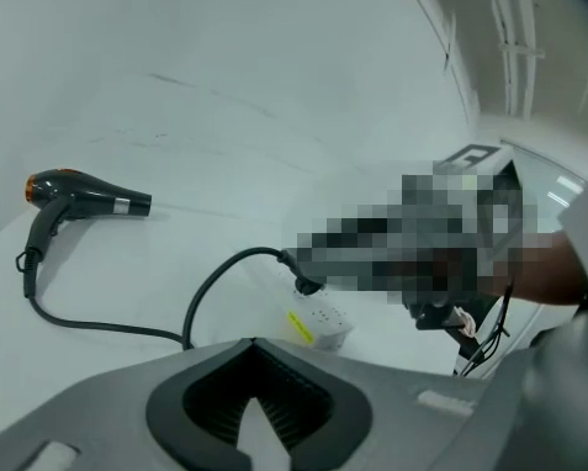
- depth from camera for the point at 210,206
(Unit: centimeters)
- Around 48.7 centimeters.
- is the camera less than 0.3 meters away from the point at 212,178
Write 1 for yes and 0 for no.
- 0
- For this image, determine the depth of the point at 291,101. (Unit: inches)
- Around 19.2 inches.
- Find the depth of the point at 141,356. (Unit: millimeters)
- Around 107 millimeters.
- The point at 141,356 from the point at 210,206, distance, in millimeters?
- Around 438 millimeters.
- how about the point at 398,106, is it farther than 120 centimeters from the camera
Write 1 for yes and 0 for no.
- 0
